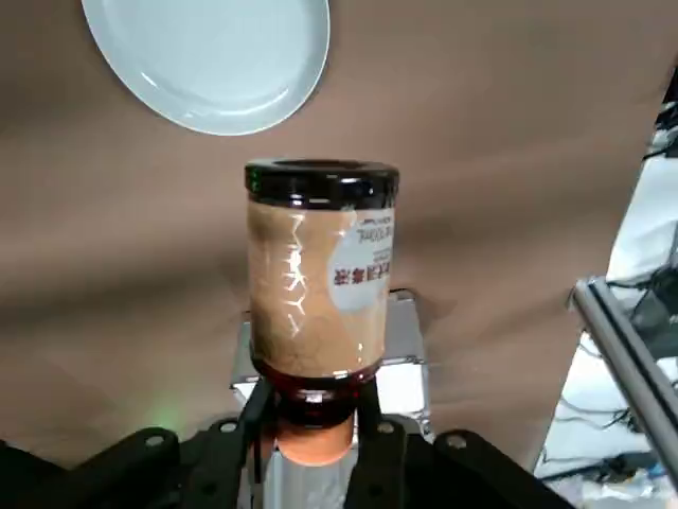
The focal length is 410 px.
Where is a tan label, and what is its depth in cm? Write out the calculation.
Location: (304, 334)
Edges: (250, 288), (386, 295)
Apparent size = sqrt((386 - 250)**2 + (295 - 288)**2) = 136 px
Real size ~ 4.1 cm
Depth = focal length * real size / apparent size = 410 * 4.1 / 136 = 12.4 cm
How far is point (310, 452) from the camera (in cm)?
13.3
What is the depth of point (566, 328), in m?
0.67
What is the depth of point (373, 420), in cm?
11.3
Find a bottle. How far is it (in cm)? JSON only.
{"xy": [319, 214], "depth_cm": 10.4}
